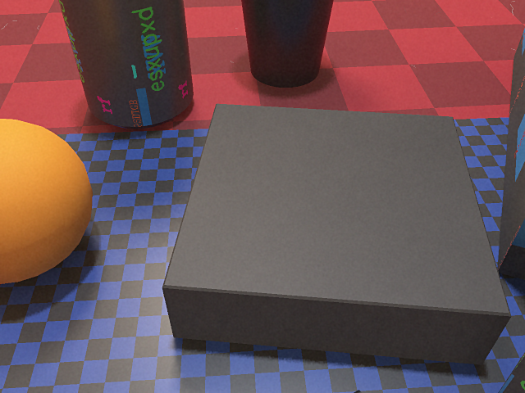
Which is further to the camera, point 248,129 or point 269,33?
point 269,33

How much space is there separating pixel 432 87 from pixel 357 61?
2.33 inches

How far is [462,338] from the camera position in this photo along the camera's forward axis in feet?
0.62

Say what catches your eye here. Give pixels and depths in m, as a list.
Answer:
- box (335, 237): 0.203 m

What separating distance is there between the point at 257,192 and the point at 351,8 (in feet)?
0.94

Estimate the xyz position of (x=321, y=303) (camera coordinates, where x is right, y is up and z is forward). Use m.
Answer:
(0.021, -0.039, 0.184)

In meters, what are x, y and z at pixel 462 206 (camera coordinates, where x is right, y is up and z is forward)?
(0.085, -0.004, 0.216)

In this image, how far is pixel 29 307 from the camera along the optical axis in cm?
22.3

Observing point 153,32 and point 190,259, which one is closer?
point 190,259

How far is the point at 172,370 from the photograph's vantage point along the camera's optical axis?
20.1 cm

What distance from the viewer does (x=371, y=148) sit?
0.24 meters

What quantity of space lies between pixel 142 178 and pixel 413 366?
6.65 inches

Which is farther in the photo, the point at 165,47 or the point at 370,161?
the point at 165,47

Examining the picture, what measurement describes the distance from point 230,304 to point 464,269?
0.09 m

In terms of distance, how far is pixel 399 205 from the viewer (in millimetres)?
216

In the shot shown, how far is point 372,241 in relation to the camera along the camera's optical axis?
20.2cm

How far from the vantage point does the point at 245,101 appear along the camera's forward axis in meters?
0.34

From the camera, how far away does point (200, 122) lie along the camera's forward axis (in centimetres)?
32.4
